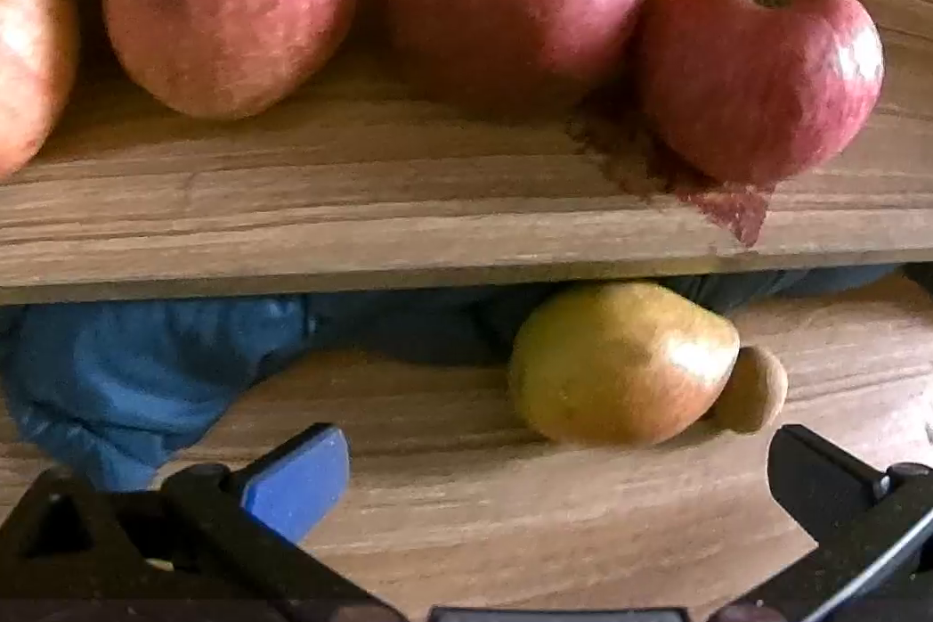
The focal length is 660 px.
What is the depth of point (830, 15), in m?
0.14
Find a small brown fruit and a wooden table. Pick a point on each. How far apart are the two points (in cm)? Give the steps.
Small brown fruit: at (752, 388), depth ~ 20.4 cm
Wooden table: at (552, 509), depth ~ 19.3 cm
Difference across the image ~ 7.3 cm
Depth difference = 20.4 - 19.3 = 1.1 cm
Total distance = sqrt(difference across the image**2 + depth difference**2) = sqrt(7.3**2 + 1.1**2) = 7.4 cm
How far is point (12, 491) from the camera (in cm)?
14.6
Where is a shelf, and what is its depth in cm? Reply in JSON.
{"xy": [373, 187], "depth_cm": 15.3}
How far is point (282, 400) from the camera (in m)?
0.19
